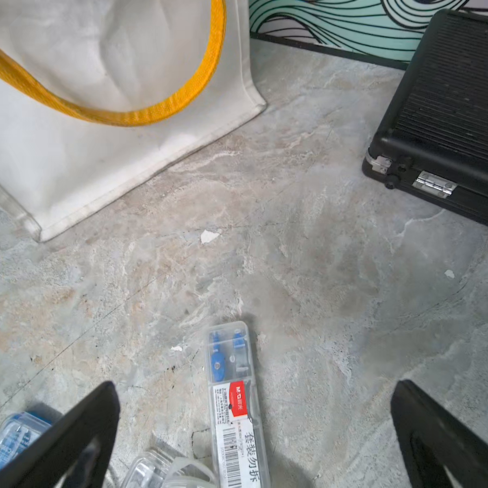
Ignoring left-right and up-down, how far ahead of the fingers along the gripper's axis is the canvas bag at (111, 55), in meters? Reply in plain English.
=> Looking down the gripper's axis, the fingertips are behind the canvas bag by 0.208 m.
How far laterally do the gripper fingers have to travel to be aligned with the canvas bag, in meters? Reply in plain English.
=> The lateral shift required before the jaws line up with the canvas bag is 0.119 m to the left.
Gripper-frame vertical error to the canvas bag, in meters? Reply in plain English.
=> The TCP, moving up or down in the tool frame to center on the canvas bag, needs to go 0.116 m up.
